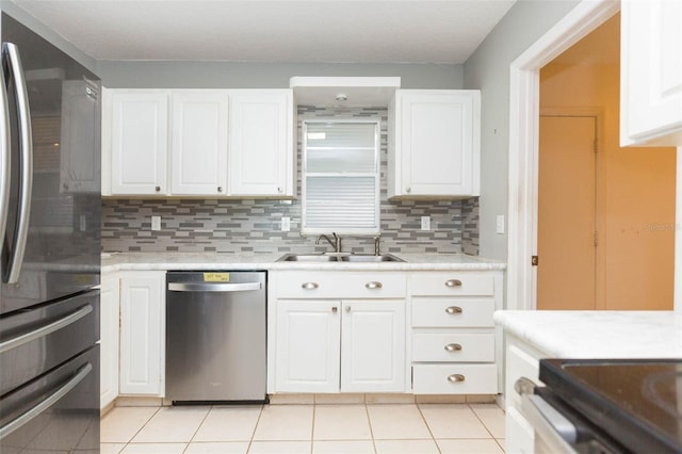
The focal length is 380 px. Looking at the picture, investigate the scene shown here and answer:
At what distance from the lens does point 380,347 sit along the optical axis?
232 cm

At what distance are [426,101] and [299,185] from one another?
3.79ft

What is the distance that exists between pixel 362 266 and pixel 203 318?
987 millimetres

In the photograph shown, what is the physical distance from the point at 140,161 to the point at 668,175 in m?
3.96

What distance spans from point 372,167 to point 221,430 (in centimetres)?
210

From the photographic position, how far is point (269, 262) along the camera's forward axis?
234cm

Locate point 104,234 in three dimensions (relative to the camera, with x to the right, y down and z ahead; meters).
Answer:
(-1.84, 0.06, 2.99)

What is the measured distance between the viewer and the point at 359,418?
7.26ft

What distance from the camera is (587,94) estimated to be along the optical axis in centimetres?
293

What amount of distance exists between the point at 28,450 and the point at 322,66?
2.78m

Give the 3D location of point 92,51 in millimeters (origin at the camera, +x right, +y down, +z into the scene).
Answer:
(-1844, -1299, 2846)

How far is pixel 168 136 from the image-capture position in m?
2.67

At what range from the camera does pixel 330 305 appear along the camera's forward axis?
2.31 m

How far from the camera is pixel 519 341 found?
1.02 m

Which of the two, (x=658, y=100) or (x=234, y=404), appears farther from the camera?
(x=234, y=404)

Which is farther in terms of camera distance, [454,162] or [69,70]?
[454,162]

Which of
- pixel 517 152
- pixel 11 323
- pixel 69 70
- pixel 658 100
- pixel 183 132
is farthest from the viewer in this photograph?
pixel 183 132

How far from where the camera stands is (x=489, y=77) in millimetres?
2561

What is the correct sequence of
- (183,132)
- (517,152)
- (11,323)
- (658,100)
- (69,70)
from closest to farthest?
(658,100) < (11,323) < (69,70) < (517,152) < (183,132)

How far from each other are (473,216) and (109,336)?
2.47 m

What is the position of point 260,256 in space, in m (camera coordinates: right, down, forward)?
(-0.59, 0.21, 2.80)

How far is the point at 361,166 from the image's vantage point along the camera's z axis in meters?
3.12

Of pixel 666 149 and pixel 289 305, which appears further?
pixel 666 149
